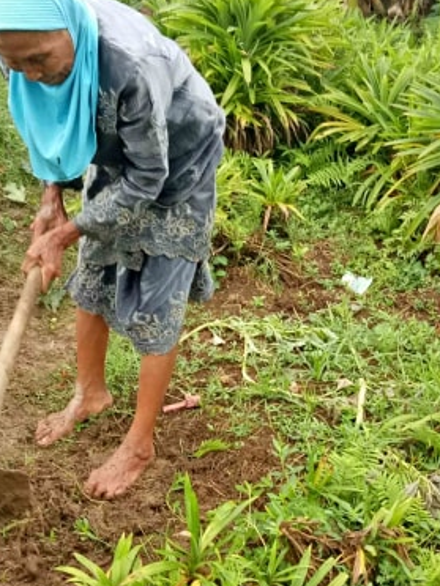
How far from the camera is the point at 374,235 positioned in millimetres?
4323

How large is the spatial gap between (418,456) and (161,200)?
1.25 metres

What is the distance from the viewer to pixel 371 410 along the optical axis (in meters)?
3.02

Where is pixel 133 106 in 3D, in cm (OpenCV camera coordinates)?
(-22, -46, 203)

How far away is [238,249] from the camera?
405 cm

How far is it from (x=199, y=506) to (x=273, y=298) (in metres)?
1.45

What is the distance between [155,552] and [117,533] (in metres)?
0.18

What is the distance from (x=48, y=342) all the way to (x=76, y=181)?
3.59 feet

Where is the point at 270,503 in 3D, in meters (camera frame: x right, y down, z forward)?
(0.16, 0.66, 2.44)

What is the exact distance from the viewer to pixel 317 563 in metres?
2.31

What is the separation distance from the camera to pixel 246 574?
224cm

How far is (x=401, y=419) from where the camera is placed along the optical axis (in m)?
2.85

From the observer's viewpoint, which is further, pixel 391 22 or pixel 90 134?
pixel 391 22

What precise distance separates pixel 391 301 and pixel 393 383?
0.76 meters

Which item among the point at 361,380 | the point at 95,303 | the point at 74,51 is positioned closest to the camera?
the point at 74,51

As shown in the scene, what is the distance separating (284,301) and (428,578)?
1.78 m

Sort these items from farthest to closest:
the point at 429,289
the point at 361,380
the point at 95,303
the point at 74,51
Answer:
the point at 429,289, the point at 361,380, the point at 95,303, the point at 74,51

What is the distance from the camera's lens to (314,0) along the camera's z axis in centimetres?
529

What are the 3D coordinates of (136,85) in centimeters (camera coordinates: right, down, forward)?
(-21, -50, 202)

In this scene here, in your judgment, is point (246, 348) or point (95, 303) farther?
point (246, 348)

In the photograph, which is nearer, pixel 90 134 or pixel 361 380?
pixel 90 134

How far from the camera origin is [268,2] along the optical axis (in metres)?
4.86

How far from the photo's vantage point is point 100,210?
7.38 ft
